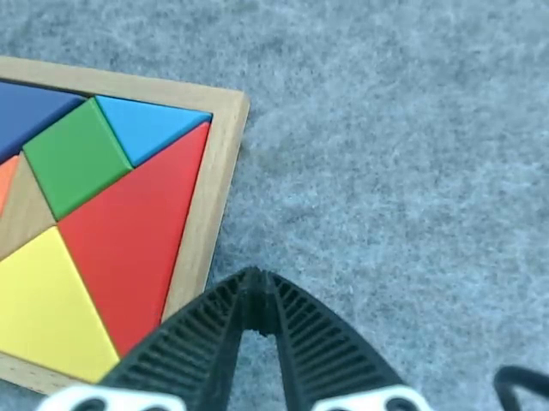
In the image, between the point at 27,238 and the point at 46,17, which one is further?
the point at 46,17

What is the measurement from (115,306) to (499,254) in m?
0.13

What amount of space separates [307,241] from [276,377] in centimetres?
4.7

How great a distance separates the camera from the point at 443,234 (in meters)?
0.13

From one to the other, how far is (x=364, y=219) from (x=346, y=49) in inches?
2.51

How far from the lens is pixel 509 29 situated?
0.14 meters

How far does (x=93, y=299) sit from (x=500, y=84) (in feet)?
0.52

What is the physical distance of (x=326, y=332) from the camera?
94 mm

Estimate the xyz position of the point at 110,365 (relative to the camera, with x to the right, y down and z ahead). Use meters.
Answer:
(-0.058, 0.054, 0.130)

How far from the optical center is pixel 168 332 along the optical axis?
0.09 meters

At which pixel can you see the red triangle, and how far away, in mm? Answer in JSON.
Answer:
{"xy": [129, 231], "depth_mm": 136}

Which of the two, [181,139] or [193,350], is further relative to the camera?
[181,139]

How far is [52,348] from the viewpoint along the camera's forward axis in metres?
0.13

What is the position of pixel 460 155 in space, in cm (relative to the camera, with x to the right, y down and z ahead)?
(6.0, -1.7, 13.2)

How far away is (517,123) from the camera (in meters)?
0.13

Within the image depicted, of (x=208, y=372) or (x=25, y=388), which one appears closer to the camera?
(x=208, y=372)

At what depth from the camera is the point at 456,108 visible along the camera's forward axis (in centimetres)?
13.5

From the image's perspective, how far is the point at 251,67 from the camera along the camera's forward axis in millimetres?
149
